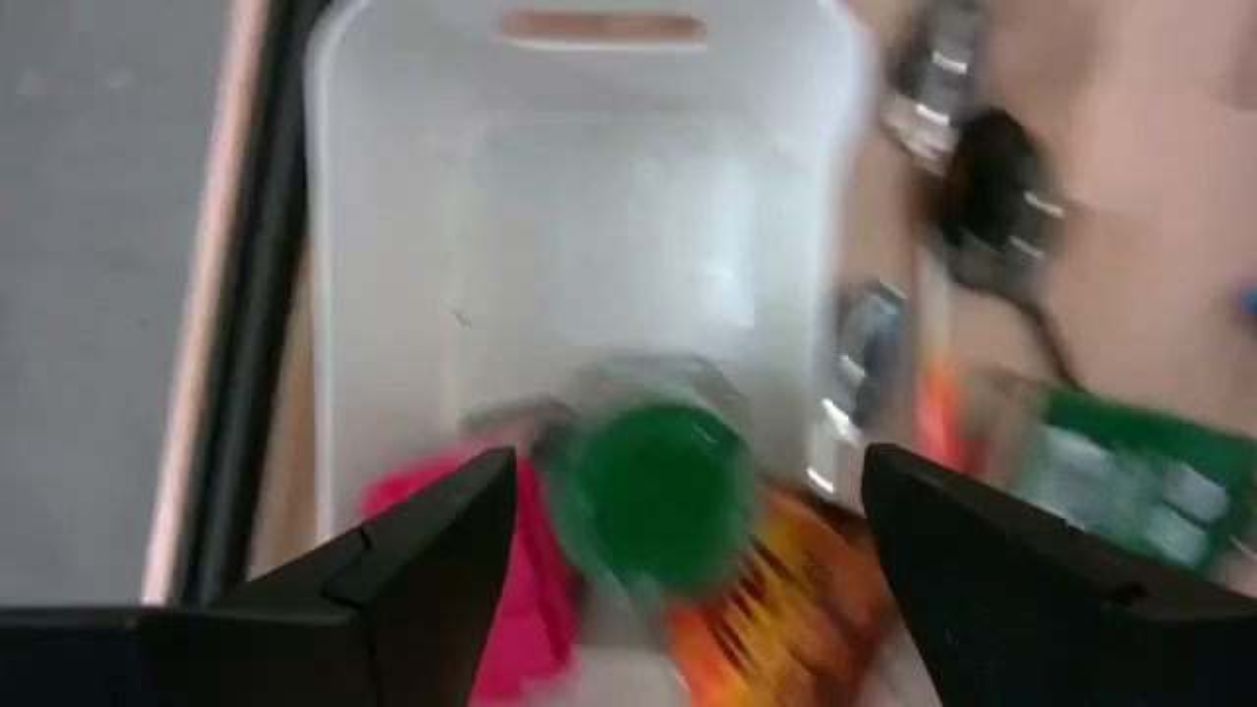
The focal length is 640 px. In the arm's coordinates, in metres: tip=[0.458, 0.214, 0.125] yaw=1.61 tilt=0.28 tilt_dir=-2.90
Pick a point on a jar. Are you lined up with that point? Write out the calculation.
Jar: at (653, 489)
Where the gripper would land: (689, 441)
Offset right in the image ~ -0.007 m
Offset up in the image ~ -0.011 m
Image right, in the arm's axes = (cos(yaw), sin(yaw)) = (cos(1.61), sin(1.61)) = (-0.039, 0.999)
Image up, in the arm's axes = (-sin(yaw), cos(yaw)) = (-0.999, -0.039)
Move = offset right * image right + offset up * image up = -0.007 * (-0.039, 0.999) + (-0.011) * (-0.999, -0.039) = (0.011, -0.007) m
New position = tip + move = (0.458, 0.214) + (0.011, -0.007) = (0.469, 0.207) m
Length of the move = sqrt(0.011**2 + (-0.007)**2) = 0.013 m
Lined up (within 0.02 m)? 0.013 < 0.02, so yes
